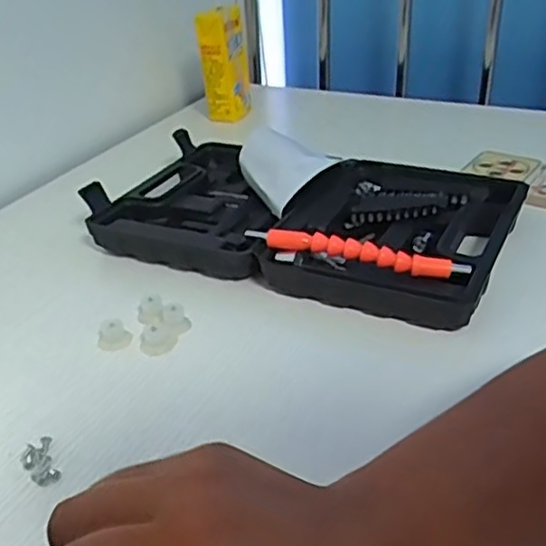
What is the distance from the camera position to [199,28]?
0.88 metres

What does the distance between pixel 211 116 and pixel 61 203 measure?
29.1 centimetres

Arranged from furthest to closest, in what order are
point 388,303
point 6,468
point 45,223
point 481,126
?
point 481,126
point 45,223
point 388,303
point 6,468

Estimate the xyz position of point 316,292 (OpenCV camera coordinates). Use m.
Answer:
(0.034, 0.015, 0.515)

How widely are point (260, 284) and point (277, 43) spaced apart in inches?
30.10

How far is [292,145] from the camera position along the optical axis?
2.120 feet

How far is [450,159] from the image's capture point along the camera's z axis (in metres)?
1.05

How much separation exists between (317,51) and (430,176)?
588mm

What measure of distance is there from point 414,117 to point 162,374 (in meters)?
0.67

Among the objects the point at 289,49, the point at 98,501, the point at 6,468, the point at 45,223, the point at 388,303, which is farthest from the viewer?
the point at 289,49

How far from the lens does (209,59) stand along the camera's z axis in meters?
0.87

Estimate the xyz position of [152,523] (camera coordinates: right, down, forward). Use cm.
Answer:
(-3.6, 7.4, 19.5)

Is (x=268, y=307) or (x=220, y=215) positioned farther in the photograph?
(x=220, y=215)

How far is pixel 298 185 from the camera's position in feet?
1.97

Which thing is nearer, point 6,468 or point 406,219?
point 6,468

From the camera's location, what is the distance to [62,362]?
47.5 cm

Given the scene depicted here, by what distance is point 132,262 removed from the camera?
1.933 feet

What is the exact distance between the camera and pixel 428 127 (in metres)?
1.00

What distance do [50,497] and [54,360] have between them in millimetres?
134

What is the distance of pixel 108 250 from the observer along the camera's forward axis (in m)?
0.60

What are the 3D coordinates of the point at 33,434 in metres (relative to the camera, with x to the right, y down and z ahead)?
(-0.148, 0.100, 0.408)

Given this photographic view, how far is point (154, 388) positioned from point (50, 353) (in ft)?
0.32
